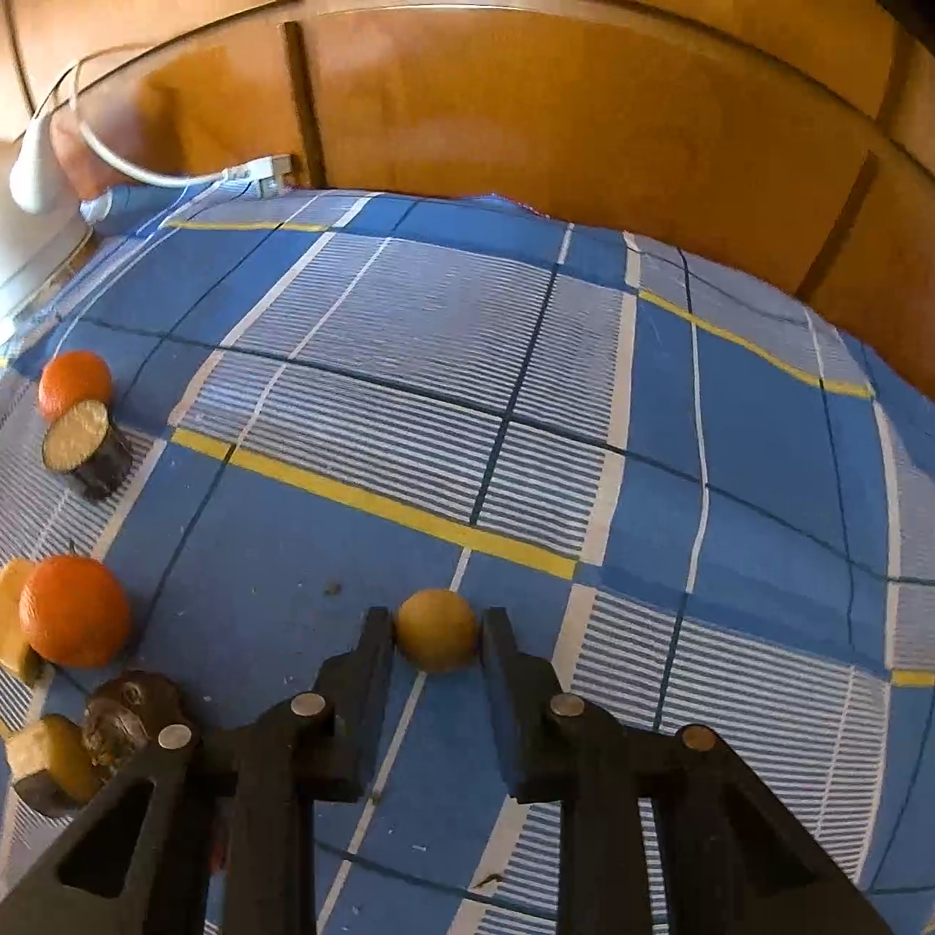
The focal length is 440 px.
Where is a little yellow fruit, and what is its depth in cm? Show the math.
Pixel: (435, 630)
Opposite edges: (436, 588), (436, 673)
Apparent size = 673 - 588 = 85 px
Physical size ≈ 2.4 cm
Depth = focal length * physical size / apparent size = 440 * 2.4 / 85 = 12.4 cm
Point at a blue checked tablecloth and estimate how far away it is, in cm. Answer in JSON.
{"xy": [589, 359], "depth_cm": 17.3}
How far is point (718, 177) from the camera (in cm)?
17.8
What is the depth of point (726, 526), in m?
0.139
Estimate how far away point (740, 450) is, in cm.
15.4
